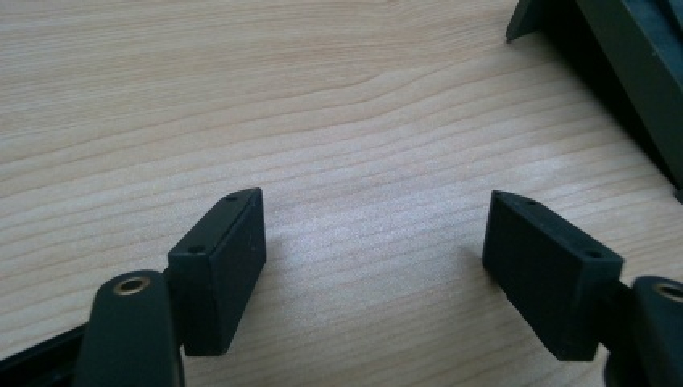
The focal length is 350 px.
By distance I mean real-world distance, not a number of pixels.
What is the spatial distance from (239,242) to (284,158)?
57mm

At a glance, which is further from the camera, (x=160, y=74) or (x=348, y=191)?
(x=160, y=74)

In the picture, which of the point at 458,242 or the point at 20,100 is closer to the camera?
the point at 458,242

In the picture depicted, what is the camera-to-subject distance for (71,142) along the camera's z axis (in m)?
0.128

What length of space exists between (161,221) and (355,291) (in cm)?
6.6

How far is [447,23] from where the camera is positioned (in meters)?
0.164

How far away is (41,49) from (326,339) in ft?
0.565

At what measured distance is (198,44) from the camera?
0.506ft

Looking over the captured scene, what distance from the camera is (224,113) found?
135mm

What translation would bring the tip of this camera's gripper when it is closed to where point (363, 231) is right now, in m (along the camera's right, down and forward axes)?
(-0.003, 0.006, 0.001)

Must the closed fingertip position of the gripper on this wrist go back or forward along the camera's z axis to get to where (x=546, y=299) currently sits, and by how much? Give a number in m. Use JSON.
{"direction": "back", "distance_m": 0.042}

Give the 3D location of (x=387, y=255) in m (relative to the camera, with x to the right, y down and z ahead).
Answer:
(0.015, 0.020, 0.109)

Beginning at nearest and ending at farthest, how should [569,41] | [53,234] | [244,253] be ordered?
1. [244,253]
2. [53,234]
3. [569,41]

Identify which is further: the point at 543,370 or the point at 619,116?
the point at 619,116

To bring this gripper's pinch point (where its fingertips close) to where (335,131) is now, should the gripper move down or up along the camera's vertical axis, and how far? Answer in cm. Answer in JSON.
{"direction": "up", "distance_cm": 3.0}

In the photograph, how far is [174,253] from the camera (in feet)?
0.202

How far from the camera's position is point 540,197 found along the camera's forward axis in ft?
0.394

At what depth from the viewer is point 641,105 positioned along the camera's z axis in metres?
0.120

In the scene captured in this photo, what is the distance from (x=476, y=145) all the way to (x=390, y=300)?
0.067m

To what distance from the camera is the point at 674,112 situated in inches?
4.37

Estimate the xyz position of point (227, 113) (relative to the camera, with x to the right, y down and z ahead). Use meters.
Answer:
(-0.044, -0.031, 0.135)

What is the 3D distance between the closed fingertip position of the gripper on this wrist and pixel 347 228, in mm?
10

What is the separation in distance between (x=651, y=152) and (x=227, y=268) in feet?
0.505

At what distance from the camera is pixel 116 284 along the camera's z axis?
2.37 inches

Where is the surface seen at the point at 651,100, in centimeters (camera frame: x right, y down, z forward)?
(10.4, -3.1, 11.6)

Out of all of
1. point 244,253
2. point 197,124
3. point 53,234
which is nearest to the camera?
point 244,253

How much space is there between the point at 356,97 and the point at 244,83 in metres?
0.047
